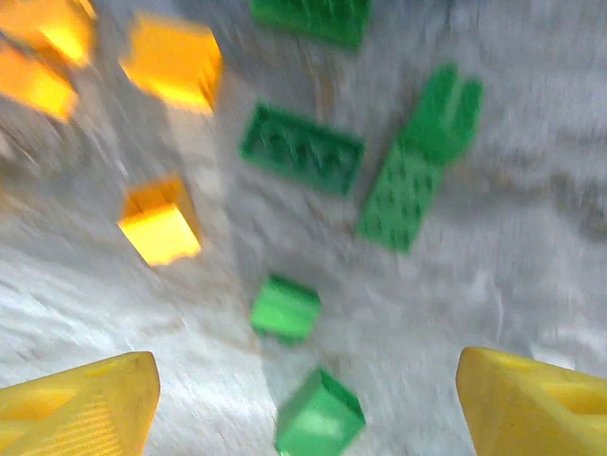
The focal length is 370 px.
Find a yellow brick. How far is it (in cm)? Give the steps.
Location: (174, 62)
Endpoints: (132, 51), (220, 73)
Apparent size = √((220 - 132)² + (73 - 51)²) = 91 px
True size ≈ 4.7 cm
Depth = focal length · true size / apparent size = 370 · 4.7 / 91 = 19.1 cm
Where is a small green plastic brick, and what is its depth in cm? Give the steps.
Location: (283, 142)
Endpoints: (247, 130), (356, 171)
Apparent size = √((356 - 247)² + (171 - 130)²) = 116 px
True size ≈ 6.3 cm
Depth = focal length · true size / apparent size = 370 · 6.3 / 116 = 20.1 cm
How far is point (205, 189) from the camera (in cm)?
21.9
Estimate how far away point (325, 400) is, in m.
0.190
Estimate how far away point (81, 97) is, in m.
0.218
